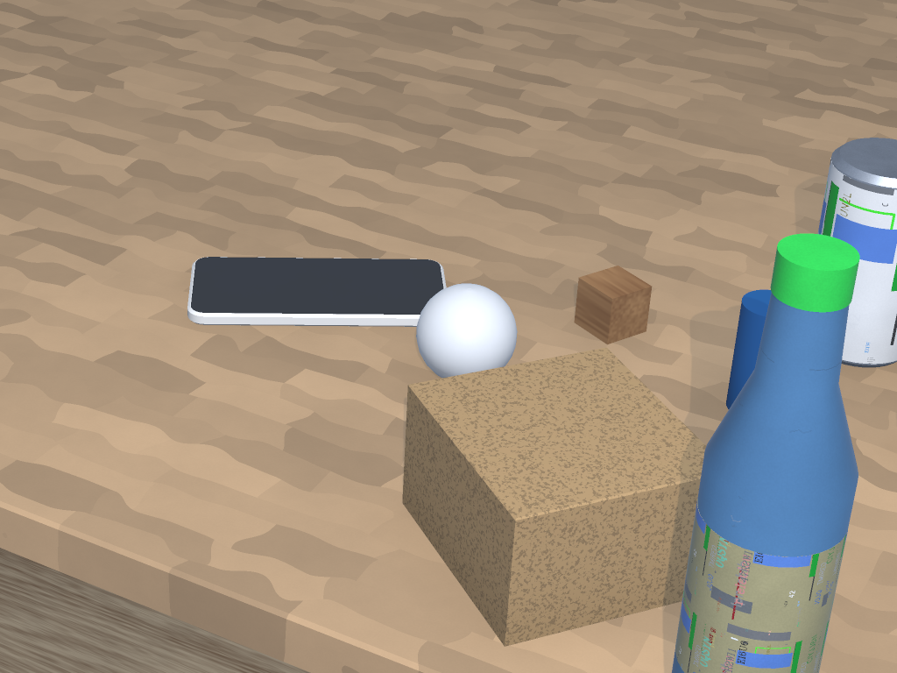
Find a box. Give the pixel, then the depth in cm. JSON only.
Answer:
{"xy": [553, 491], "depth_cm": 77.5}

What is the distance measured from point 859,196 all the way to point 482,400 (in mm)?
278

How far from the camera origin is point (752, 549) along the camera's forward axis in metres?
0.671

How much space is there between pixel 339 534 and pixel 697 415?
9.07 inches

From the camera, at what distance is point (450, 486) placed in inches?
32.25

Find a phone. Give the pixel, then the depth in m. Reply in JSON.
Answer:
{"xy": [312, 291], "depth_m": 1.058}

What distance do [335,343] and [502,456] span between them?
247 mm

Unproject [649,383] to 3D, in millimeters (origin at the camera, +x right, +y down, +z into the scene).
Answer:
(115, 27, 1001)

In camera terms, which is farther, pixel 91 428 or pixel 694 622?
pixel 91 428

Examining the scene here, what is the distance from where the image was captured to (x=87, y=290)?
1062 millimetres

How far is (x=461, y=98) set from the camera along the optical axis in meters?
1.363

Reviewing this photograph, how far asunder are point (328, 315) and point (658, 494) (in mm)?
311

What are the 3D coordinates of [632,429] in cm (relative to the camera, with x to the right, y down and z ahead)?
(8.7, 4.4, 82.3)

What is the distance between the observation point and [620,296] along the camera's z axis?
1.025 m

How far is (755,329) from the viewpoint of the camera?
0.945 meters

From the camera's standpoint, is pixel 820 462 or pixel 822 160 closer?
pixel 820 462

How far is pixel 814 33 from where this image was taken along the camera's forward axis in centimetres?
153.8

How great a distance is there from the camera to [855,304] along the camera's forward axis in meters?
1.007

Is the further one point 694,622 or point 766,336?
point 694,622
